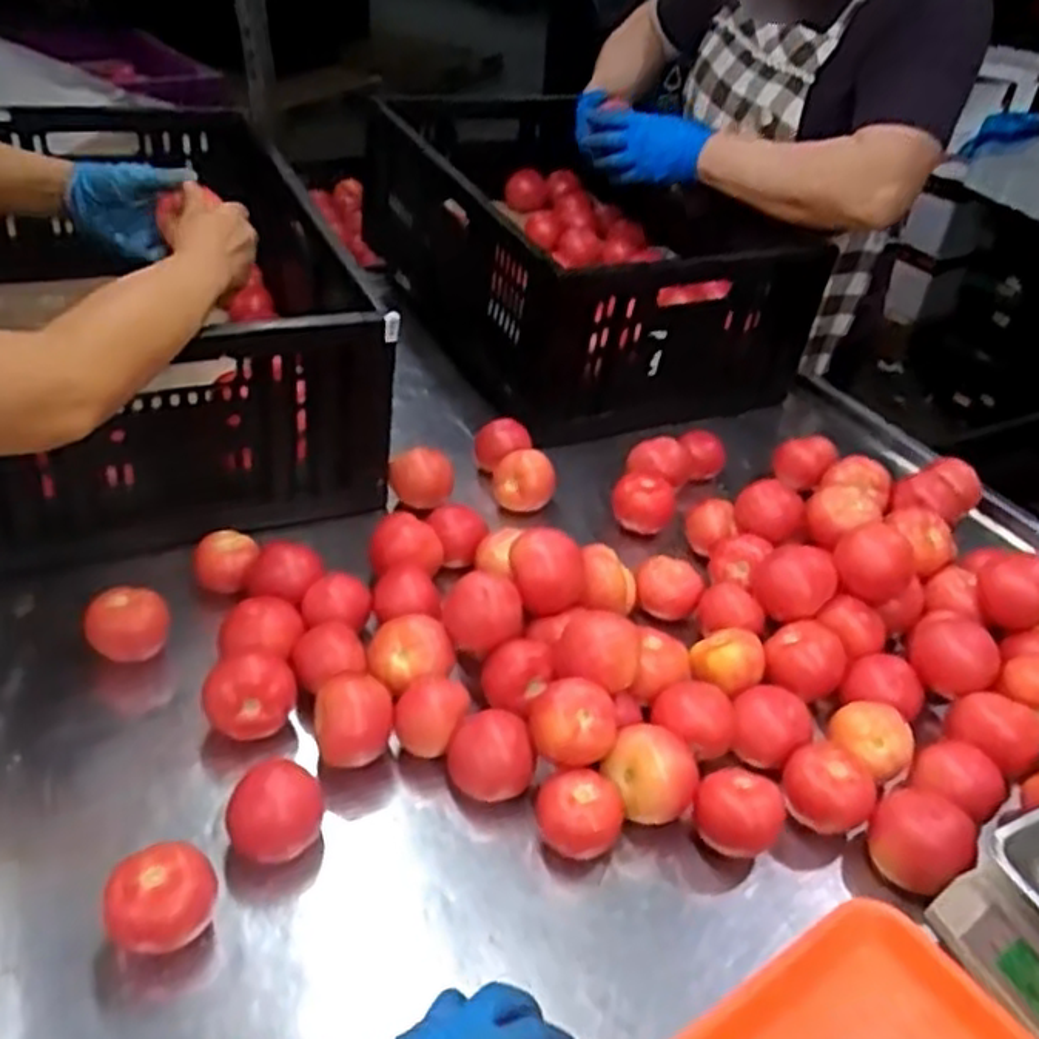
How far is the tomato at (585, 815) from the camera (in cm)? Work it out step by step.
Endpoints: (580, 768), (580, 861)
Physical span: about 6.6 cm
Apparent span = 861 - 768 = 93 px
Focal length: about 930 px
Distance = focal length * physical span / apparent span = 930 * 6.6 / 93 = 66.0 cm
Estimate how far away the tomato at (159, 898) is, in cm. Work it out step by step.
Endpoints: (102, 897), (217, 897)
Physical span: about 7.1 cm
Apparent span = 217 - 102 = 115 px
Distance = focal length * physical span / apparent span = 930 * 7.1 / 115 = 57.4 cm
